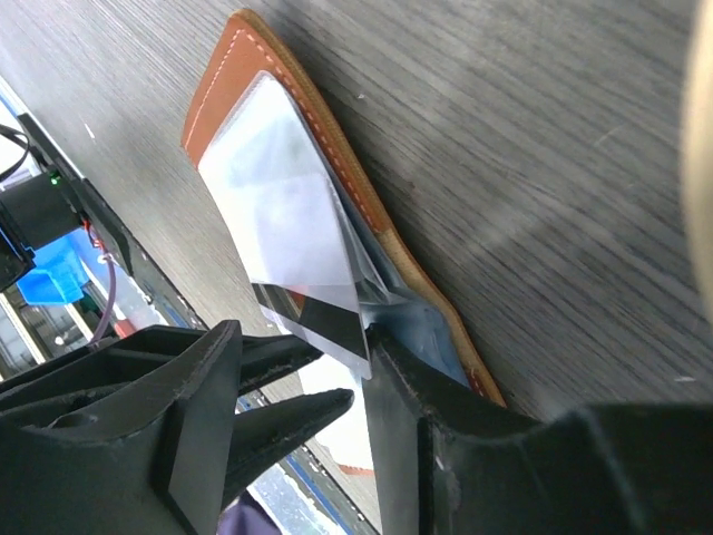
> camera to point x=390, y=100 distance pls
Around 9.9 cm.
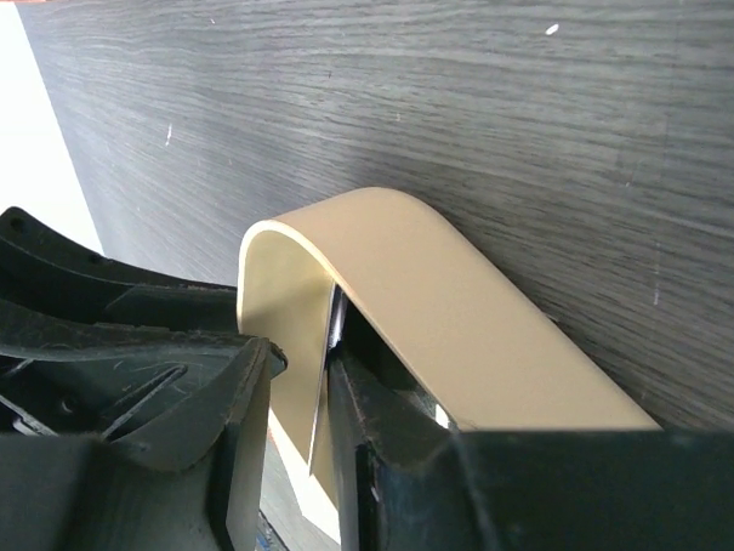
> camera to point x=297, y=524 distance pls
Around 40.7 cm.
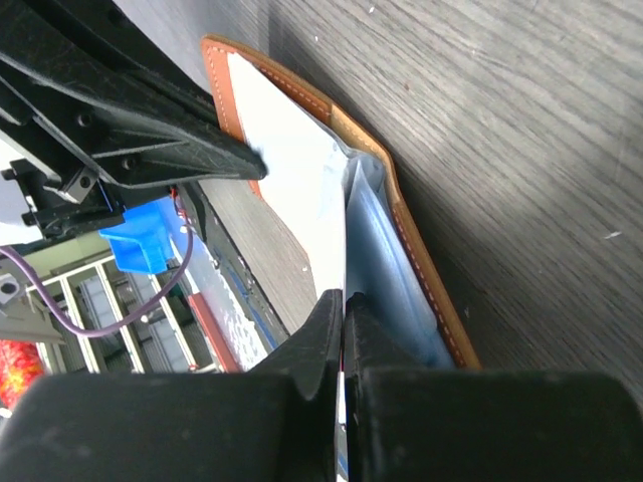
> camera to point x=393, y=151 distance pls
Around 12.8 cm.
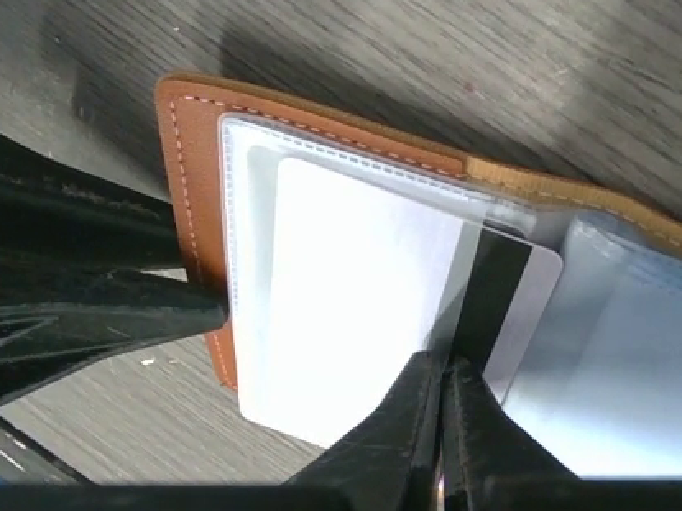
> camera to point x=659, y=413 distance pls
Around 12.2 cm.
